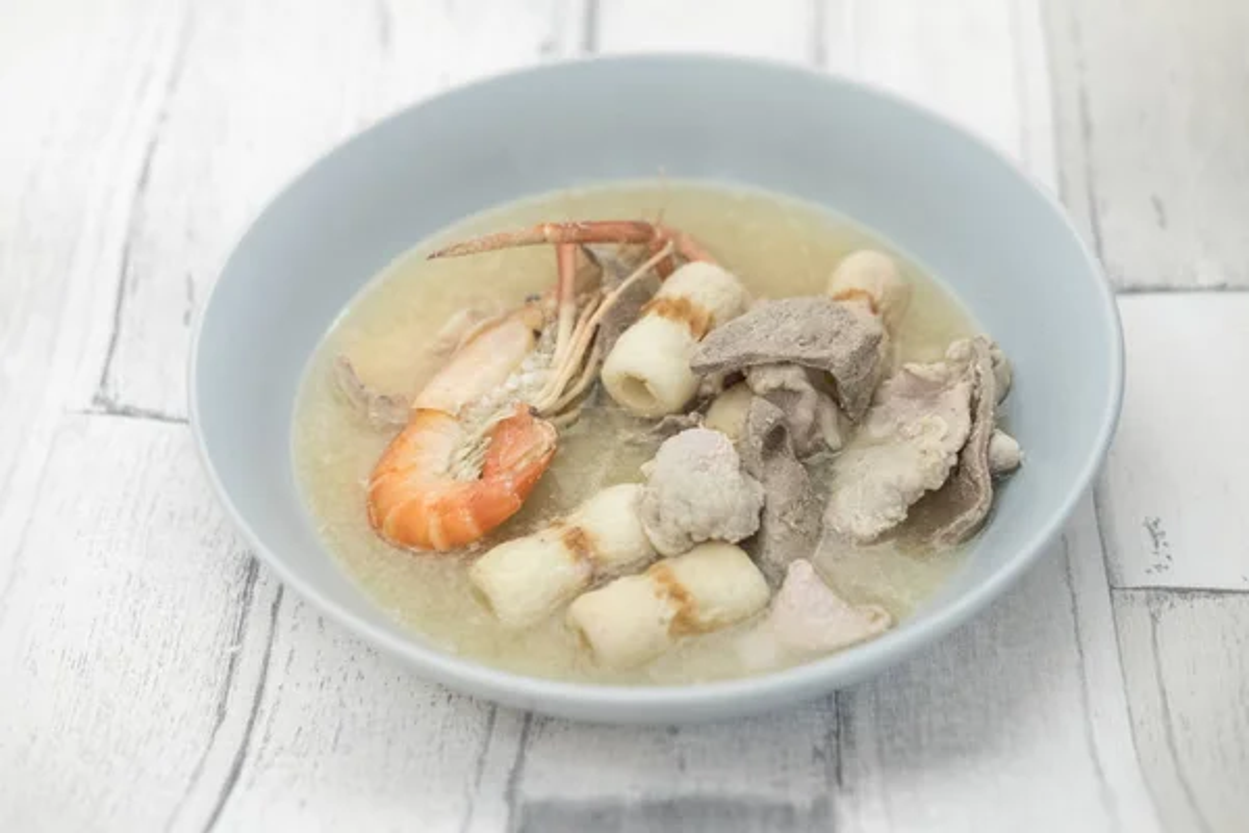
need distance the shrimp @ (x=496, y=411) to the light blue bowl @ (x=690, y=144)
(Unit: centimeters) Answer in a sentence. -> The shrimp @ (x=496, y=411) and the light blue bowl @ (x=690, y=144) are 9.9 cm apart.
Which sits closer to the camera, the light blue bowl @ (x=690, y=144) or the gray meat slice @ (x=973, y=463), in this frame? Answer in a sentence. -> Weighing the light blue bowl @ (x=690, y=144) against the gray meat slice @ (x=973, y=463) for camera distance, the nearer is the gray meat slice.
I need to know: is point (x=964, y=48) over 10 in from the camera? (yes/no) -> Yes.
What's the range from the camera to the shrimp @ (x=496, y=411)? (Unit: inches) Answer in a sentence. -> In camera coordinates, the shrimp @ (x=496, y=411) has a depth of 18.8 in.
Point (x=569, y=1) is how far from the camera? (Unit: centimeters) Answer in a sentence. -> From the viewpoint of this photo, point (x=569, y=1) is 61.5 cm away.
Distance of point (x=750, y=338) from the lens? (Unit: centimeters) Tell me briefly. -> The z-distance from the camera to point (x=750, y=338) is 45.7 cm.
